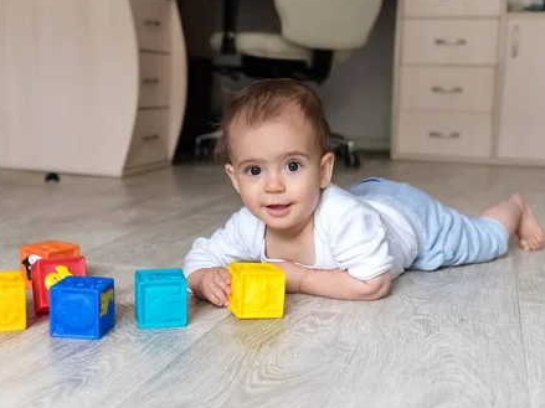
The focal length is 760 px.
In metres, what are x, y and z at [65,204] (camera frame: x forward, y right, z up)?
(1.86, -0.51, 0.00)

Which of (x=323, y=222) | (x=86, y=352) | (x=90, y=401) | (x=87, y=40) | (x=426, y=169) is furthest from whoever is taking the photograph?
(x=426, y=169)

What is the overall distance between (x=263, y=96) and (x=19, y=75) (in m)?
1.69

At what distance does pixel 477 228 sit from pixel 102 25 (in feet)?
4.84

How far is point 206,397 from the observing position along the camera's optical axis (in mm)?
709

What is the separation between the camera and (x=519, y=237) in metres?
1.52

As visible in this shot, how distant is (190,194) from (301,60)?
91 centimetres

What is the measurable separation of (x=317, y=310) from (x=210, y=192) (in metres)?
1.17

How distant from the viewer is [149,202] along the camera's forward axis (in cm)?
192

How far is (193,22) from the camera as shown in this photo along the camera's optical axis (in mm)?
3590

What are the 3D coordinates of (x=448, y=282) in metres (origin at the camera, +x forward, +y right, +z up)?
(1.20, 0.27, -0.12)

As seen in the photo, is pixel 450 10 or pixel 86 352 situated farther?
pixel 450 10

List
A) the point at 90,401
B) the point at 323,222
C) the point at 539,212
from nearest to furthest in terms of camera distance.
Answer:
the point at 90,401 → the point at 323,222 → the point at 539,212

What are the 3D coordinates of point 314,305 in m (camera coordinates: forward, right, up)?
(1.03, 0.06, -0.14)

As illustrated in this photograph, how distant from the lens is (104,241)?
1.42 metres

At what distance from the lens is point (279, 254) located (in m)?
1.11

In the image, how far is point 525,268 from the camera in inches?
51.5

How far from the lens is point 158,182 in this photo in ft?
7.62

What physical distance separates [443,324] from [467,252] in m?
0.37

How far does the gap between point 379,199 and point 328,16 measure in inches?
62.2

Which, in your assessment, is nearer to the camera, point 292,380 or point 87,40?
point 292,380

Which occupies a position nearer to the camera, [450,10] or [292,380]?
[292,380]

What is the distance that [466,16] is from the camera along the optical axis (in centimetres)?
321
